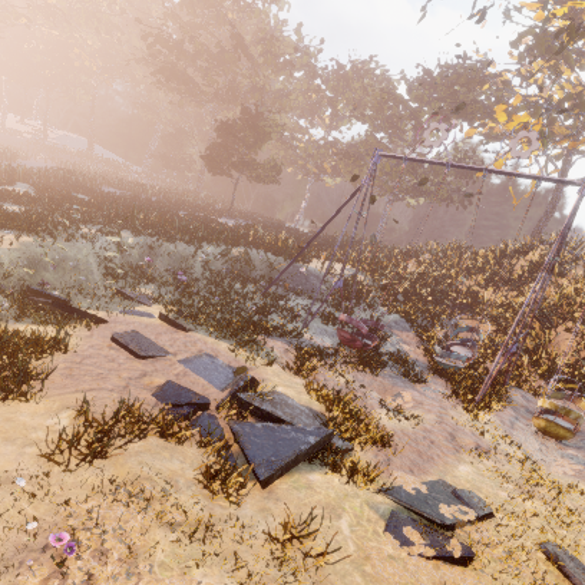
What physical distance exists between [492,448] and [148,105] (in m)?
73.9

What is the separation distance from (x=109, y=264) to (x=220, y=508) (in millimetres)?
13121

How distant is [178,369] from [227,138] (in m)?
33.3

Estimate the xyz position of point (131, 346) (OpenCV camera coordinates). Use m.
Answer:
(-3.85, 1.30, 10.50)

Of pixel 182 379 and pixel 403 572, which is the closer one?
pixel 403 572

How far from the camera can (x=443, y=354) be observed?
15.0m

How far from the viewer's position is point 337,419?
9823 mm

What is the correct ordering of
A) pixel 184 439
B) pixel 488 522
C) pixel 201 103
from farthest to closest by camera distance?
1. pixel 201 103
2. pixel 488 522
3. pixel 184 439

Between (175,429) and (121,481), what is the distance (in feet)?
7.08

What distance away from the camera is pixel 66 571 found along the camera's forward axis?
3882 mm

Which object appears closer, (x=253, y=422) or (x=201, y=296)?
(x=253, y=422)

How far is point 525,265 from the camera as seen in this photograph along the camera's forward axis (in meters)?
26.5

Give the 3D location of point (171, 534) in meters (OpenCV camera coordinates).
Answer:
(-1.42, 2.84, 4.95)

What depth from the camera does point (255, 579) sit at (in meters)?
4.73

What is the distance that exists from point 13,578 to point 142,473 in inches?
83.4

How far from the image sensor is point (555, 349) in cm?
1828

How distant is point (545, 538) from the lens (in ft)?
24.7

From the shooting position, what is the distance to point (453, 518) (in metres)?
7.20

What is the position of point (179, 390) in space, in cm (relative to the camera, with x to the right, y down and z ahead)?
(-226, 199, 883)

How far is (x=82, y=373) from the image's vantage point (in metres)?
8.76

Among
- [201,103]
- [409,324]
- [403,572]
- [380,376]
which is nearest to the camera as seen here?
[403,572]

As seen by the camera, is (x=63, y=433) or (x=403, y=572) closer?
(x=403, y=572)

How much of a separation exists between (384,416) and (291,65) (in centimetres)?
4740
